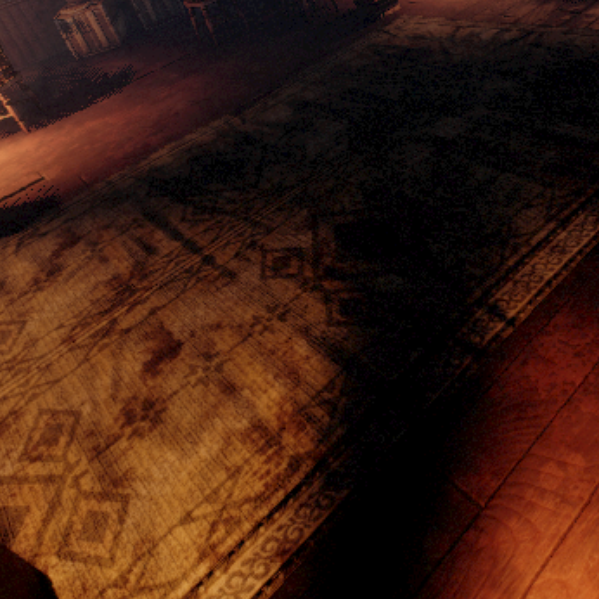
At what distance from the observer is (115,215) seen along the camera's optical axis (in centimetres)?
402

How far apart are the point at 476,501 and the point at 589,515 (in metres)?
0.34

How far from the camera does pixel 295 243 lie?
3098mm

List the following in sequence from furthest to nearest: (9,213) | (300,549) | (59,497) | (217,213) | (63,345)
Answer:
(9,213), (217,213), (63,345), (59,497), (300,549)

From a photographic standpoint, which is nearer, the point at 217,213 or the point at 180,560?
the point at 180,560

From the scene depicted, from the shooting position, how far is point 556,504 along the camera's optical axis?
174 cm

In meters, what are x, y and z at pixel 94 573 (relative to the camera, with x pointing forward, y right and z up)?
(2.15, -0.66, -0.89)

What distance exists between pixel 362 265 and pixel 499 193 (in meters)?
0.85

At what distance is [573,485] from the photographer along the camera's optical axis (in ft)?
5.76

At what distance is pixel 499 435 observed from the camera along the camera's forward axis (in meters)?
1.96

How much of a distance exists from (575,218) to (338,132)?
6.39ft

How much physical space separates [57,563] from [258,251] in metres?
1.61

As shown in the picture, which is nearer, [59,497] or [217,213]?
[59,497]

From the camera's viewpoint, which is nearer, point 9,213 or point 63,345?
point 63,345

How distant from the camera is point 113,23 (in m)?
7.71

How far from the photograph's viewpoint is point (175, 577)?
2028mm

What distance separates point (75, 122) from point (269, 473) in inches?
198

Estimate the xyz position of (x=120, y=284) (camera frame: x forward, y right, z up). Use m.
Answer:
(3.37, -0.99, 0.12)

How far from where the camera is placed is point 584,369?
78.8 inches

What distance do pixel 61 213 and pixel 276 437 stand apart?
285 centimetres

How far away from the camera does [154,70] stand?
6513 millimetres

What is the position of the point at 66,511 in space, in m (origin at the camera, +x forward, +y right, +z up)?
(2.38, -0.84, -0.76)

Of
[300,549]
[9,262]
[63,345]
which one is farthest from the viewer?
[9,262]
